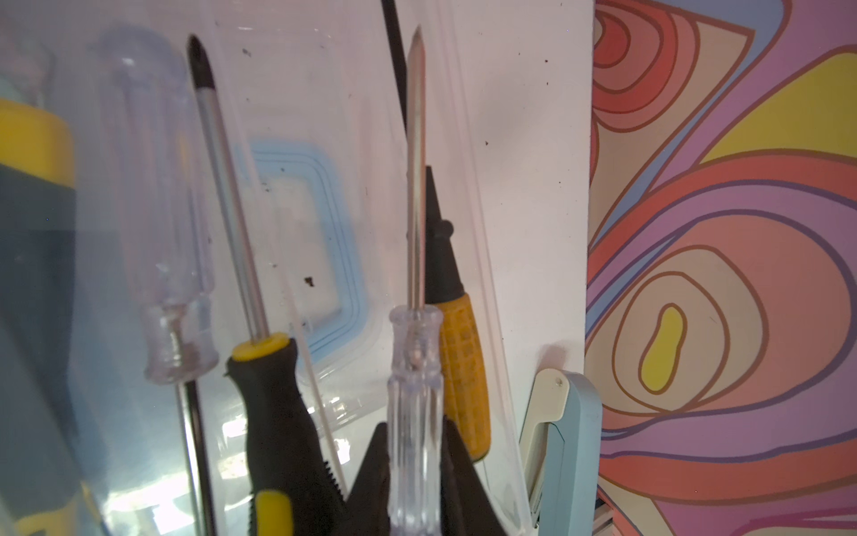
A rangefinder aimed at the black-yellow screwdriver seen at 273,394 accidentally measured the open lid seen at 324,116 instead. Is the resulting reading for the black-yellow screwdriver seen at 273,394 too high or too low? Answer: Too high
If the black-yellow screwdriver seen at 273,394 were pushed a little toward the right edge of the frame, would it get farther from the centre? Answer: No
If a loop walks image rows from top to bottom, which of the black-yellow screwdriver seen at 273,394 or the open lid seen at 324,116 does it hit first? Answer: The open lid
